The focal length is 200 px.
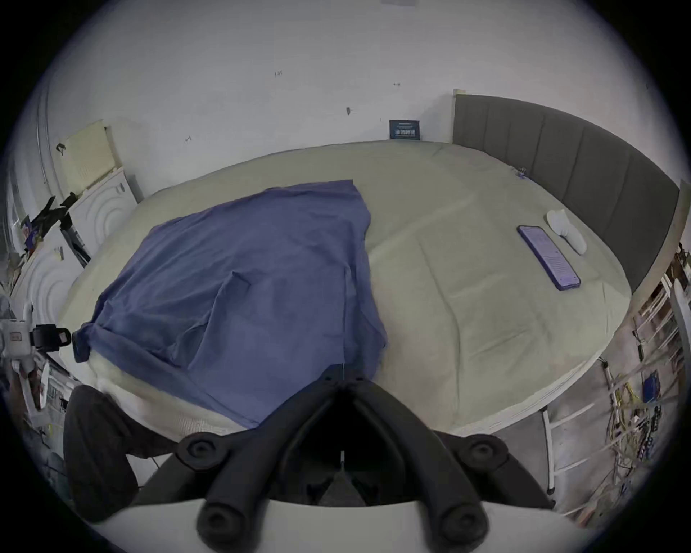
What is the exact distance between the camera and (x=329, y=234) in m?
0.305

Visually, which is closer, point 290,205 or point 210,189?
point 290,205

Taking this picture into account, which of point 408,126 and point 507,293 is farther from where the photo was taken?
point 408,126

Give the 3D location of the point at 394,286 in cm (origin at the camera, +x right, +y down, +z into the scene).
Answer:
(6.0, 1.1, 24.6)

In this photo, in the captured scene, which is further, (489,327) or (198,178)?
(198,178)

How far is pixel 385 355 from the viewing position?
0.191m

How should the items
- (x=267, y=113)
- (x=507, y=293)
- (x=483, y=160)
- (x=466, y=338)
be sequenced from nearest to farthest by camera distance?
1. (x=466, y=338)
2. (x=507, y=293)
3. (x=483, y=160)
4. (x=267, y=113)

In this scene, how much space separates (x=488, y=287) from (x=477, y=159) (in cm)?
62.9

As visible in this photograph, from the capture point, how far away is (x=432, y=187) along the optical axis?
42.2 centimetres

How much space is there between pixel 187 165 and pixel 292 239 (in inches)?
50.99

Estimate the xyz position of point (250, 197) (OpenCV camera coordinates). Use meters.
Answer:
(-0.213, -0.177, 0.405)

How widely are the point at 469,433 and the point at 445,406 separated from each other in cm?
3.9

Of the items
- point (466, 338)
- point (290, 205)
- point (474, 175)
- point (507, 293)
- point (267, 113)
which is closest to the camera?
point (466, 338)

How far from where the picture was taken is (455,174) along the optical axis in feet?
1.547

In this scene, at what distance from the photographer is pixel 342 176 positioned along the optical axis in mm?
508

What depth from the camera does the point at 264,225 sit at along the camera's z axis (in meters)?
0.331

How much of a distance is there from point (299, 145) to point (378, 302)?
3.566ft

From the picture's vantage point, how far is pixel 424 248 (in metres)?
0.285

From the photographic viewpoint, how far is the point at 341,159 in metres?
0.652

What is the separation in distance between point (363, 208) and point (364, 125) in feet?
2.948

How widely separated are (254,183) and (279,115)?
0.616 m

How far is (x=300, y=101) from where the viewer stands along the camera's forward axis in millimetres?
788

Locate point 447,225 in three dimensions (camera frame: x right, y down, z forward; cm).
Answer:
(17.6, -8.8, 31.8)
